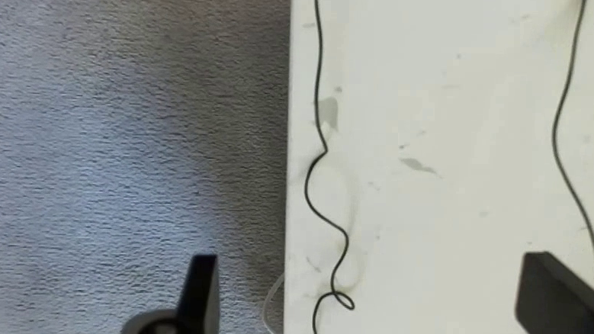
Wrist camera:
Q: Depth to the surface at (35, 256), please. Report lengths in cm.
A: Close to 91.7cm.
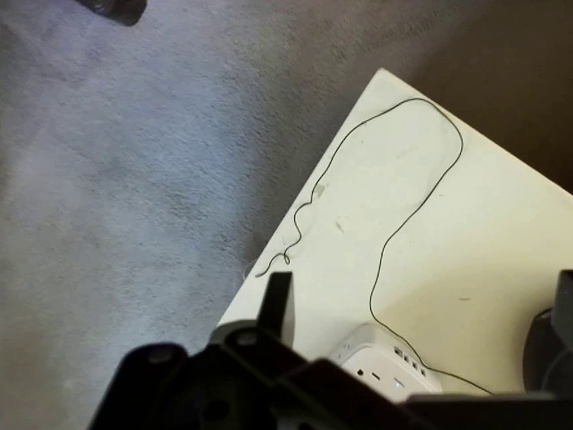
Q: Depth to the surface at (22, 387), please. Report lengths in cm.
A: Close to 135.4cm.
